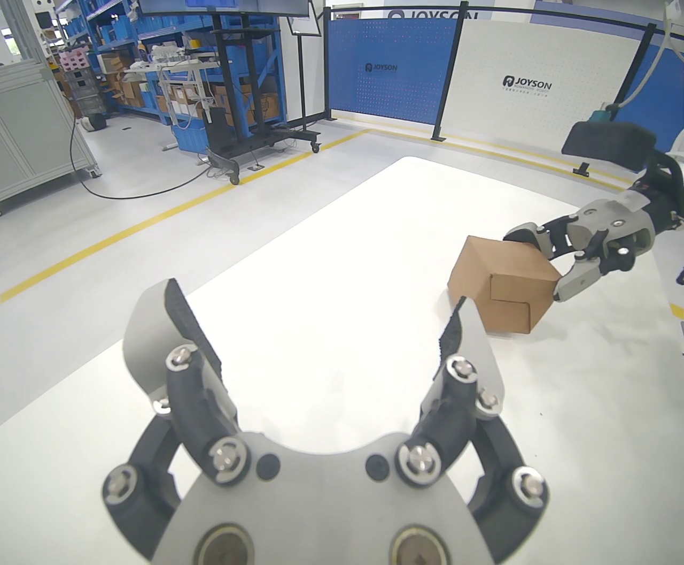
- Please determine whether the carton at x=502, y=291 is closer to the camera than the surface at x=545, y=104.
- Yep
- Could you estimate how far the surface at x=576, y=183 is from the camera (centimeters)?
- The surface at x=576, y=183 sits about 205.9 cm away.
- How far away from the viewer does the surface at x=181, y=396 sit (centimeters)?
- 6.6 cm from the camera.
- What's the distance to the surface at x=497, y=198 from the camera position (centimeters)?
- 56.9 cm or so.
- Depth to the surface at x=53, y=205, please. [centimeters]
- 176.3 cm.
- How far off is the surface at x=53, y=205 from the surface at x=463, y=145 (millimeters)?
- Around 3776 mm.
